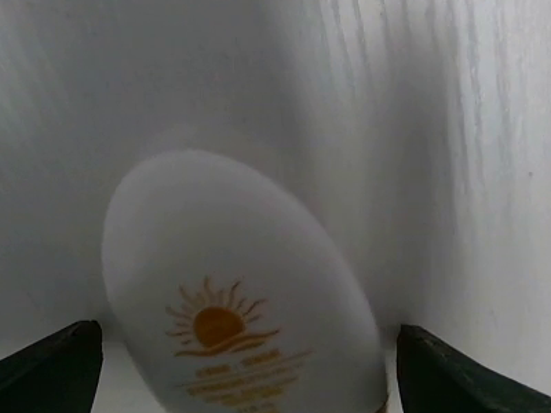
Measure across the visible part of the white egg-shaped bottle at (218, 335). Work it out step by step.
Physical size ≈ 6.0 cm
Edges: (141, 374), (350, 269)
Size in pixels = sqrt((350 - 141)^2 + (374 - 269)^2) = 234 px
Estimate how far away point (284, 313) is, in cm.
12.3
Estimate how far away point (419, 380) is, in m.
0.126
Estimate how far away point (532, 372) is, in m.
0.157
